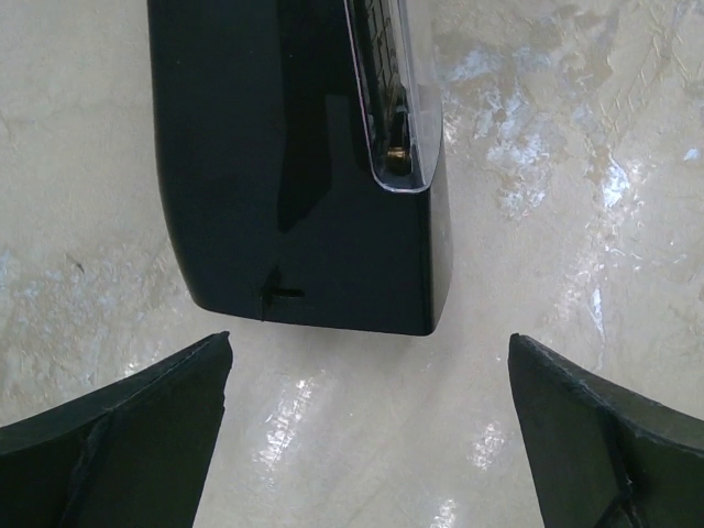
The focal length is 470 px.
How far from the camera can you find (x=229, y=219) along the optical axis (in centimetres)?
17.6

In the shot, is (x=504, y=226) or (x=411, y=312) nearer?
(x=411, y=312)

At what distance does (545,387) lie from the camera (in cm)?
11.0

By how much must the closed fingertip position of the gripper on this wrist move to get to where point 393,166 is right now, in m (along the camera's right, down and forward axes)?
(0.008, -0.057, 0.003)

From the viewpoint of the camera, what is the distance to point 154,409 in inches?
4.05

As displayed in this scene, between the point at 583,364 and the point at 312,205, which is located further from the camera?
the point at 583,364

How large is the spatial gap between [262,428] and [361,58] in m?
0.194

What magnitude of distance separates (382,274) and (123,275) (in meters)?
0.160

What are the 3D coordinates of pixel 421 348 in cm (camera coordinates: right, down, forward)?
(3.8, 4.5, 25.1)

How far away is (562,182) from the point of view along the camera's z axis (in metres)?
0.249

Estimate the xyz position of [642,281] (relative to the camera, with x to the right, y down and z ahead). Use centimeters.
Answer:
(16.0, 0.9, 24.5)

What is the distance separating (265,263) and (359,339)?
0.090 m

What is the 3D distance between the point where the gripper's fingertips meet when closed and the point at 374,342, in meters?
0.106

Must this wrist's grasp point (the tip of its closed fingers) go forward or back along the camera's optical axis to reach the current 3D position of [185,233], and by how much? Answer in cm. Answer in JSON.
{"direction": "forward", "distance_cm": 3.6}

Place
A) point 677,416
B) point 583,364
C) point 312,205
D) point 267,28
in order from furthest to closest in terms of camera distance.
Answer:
1. point 583,364
2. point 312,205
3. point 267,28
4. point 677,416

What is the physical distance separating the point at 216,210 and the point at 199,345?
6.0cm

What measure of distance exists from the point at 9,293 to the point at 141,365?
80mm

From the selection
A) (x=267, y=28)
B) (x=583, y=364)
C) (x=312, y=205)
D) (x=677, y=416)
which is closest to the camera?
(x=677, y=416)

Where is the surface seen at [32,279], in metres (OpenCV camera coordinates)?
(-0.169, 0.009, 0.265)

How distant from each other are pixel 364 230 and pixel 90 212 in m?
0.176

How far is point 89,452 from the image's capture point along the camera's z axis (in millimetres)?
82

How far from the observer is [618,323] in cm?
24.5

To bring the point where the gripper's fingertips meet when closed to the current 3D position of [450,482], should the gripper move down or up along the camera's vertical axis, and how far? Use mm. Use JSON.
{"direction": "down", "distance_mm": 91}

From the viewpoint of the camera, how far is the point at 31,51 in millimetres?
270

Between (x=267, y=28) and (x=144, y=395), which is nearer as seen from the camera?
(x=144, y=395)

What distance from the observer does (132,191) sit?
264mm

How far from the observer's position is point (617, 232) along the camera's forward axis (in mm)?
246
